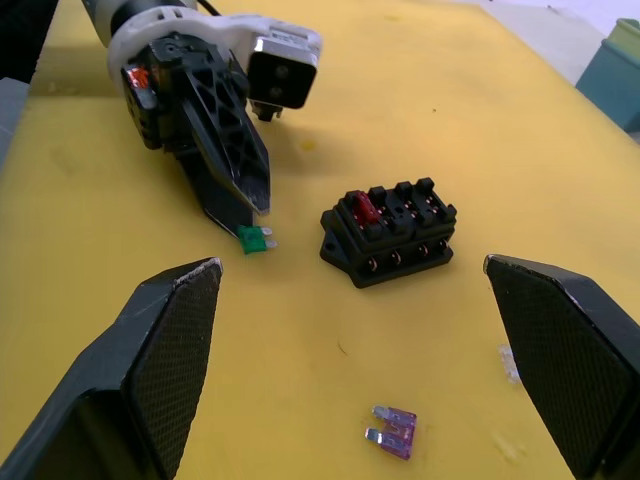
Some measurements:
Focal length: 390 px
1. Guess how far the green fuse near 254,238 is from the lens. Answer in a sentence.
The distance between the lens and the green fuse near 254,238 is 0.212 m.
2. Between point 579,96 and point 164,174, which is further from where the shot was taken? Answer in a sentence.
Comparing point 579,96 and point 164,174, the more distant object is point 579,96.
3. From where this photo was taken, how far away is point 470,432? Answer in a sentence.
The distance between the lens and point 470,432 is 0.169 m.
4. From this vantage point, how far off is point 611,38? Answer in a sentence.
From the viewpoint of this photo, point 611,38 is 0.441 m away.
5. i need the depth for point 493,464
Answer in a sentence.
The depth of point 493,464 is 0.162 m.
